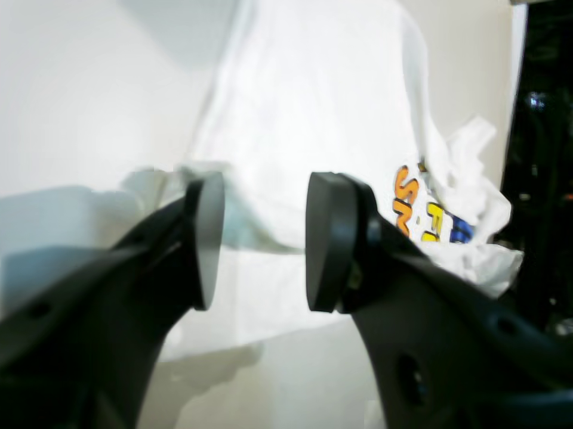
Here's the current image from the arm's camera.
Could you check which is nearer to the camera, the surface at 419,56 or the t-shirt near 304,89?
the t-shirt near 304,89
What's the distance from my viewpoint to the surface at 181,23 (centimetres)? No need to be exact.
17 centimetres
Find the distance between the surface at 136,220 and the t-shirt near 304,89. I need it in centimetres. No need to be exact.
15 centimetres
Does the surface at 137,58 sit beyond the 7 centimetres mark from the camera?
yes
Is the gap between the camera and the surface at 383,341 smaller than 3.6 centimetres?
no
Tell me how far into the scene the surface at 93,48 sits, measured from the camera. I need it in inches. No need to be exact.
5 inches
